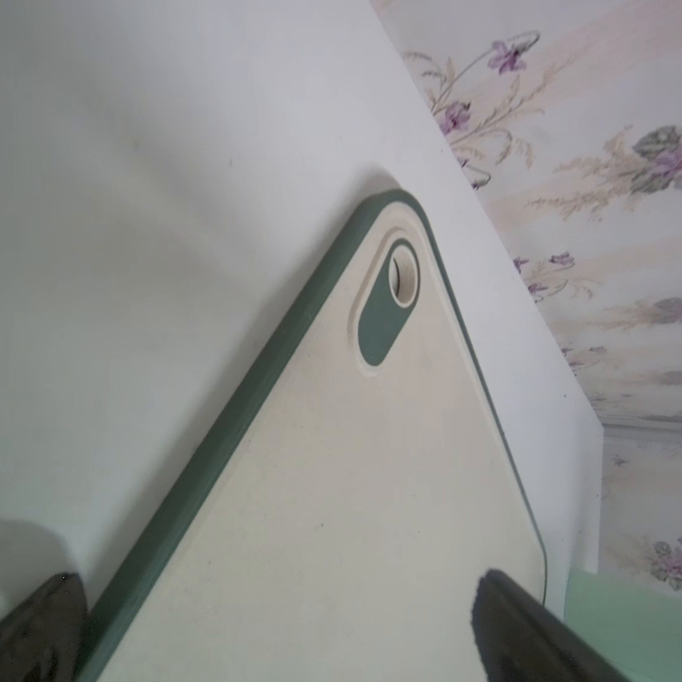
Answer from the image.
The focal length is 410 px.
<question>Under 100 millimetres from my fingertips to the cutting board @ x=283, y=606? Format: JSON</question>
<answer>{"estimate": true}</answer>
